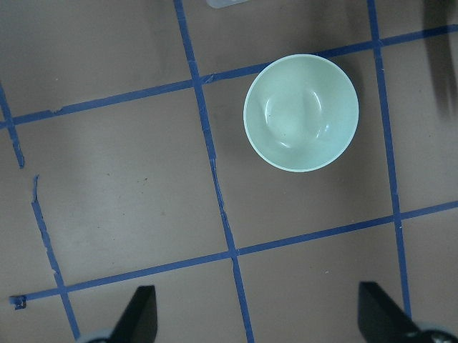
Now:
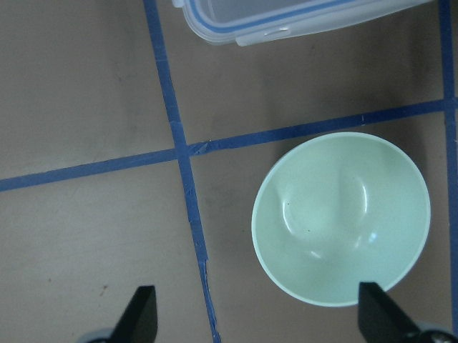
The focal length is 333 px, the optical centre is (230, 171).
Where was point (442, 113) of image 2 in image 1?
[372, 50]
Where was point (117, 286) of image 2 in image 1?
[154, 178]
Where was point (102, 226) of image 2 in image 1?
[144, 135]
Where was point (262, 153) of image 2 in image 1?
[250, 81]
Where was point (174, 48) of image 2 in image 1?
[190, 11]
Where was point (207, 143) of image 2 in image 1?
[213, 75]
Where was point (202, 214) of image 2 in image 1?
[211, 125]
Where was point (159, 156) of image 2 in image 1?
[181, 85]
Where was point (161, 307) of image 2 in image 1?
[184, 193]
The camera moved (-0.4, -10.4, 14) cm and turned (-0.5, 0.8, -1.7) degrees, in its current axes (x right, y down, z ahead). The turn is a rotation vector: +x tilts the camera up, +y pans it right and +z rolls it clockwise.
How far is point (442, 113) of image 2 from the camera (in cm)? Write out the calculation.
Match in image 1: (372, 50)
Lens distortion: small
Without the rotation = (372, 50) rotated by (0.5, -0.8, 1.7) degrees = (371, 52)
Shift in x = 371 − 442 = -71 px
Pixels from centre = 371 − 230 = 141 px
Depth = (focal length × move right − pixels from centre × move ahead) ÷ shift = (333 × (-0.4) − 141 × 14) ÷ (-71) = (-133.2 − 1974) ÷ (-71) = -2107.2 ÷ (-71) = 29.7 cm
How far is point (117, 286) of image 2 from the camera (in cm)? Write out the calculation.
Match in image 1: (154, 178)
Lens distortion: small
Without the rotation = (154, 178) rotated by (0.5, -0.8, 1.7) degrees = (149, 173)
Shift in y = 173 − 286 = -113 px
Pixels from centre = 173 − 171 = 2 px
Depth = (focal length × move down − pixels from centre × move ahead) ÷ shift = (333 × (-10.4) − 2 × 14) ÷ (-113) = (-3463.2 − 28) ÷ (-113) = -3491.2 ÷ (-113) = 30.9 cm
